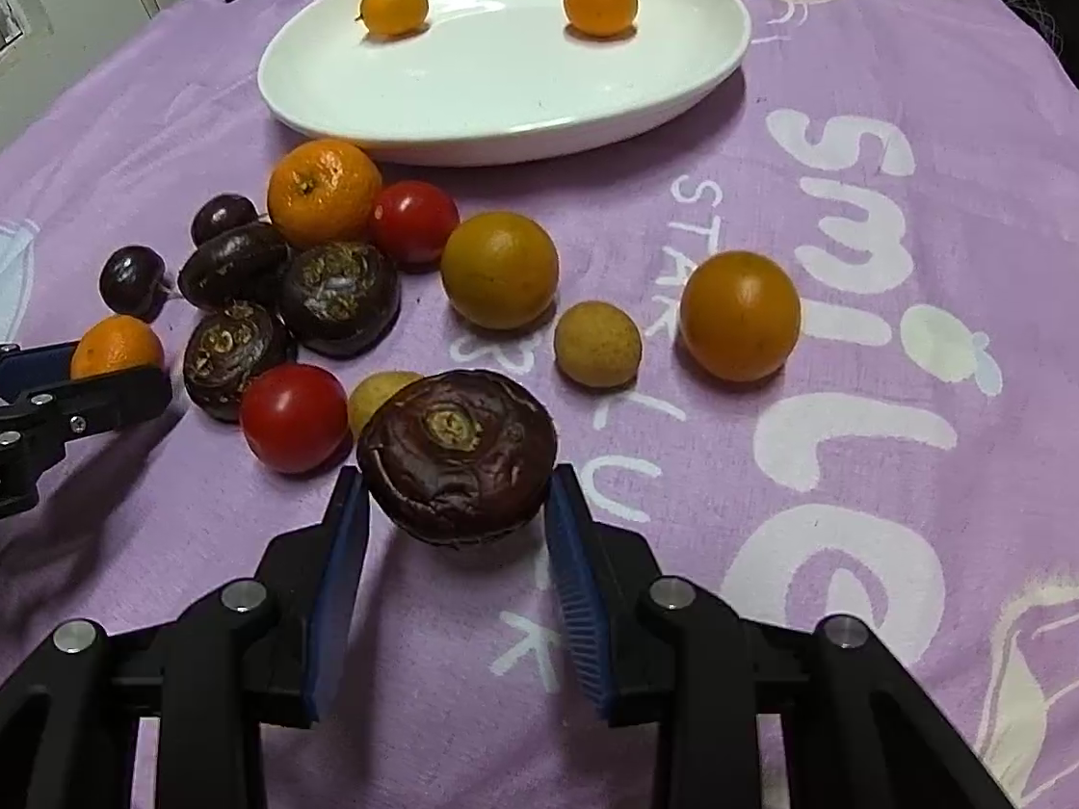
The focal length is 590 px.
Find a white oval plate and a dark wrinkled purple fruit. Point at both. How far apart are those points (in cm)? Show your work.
White oval plate: pixel (493, 84), depth ≈ 27.8 cm
Dark wrinkled purple fruit: pixel (456, 454), depth ≈ 11.3 cm
Difference in the image plane ≈ 14.9 cm
Depth difference = 27.8 - 11.3 = 16.5 cm
Total distance = √(difference in the image plane² + depth difference²) = √(14.9² + 16.5²) = 22.2 cm
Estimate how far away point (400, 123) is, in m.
0.267
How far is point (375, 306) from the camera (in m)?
0.189
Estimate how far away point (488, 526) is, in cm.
11.0
